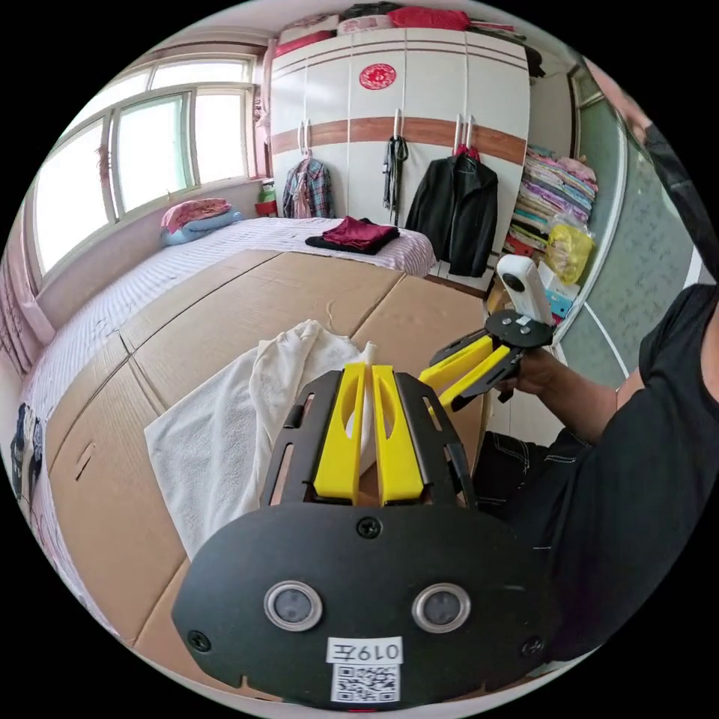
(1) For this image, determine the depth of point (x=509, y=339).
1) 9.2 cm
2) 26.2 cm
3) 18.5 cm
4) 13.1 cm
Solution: 3
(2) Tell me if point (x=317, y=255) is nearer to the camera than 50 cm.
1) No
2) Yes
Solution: 1
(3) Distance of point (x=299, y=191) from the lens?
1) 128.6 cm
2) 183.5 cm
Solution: 2
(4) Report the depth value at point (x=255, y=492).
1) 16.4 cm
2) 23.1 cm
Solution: 2
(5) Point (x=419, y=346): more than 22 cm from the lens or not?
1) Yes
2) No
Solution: 1
